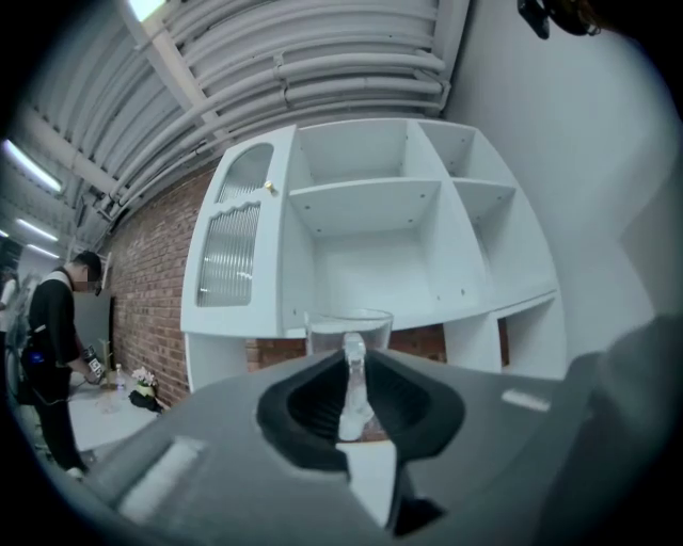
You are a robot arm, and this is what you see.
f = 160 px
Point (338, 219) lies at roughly 49.0 centimetres from the camera.
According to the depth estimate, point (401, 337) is 55.1 centimetres from the camera.
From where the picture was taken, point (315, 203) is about 40.5 centimetres away.
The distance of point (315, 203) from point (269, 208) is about 12.2 centimetres.
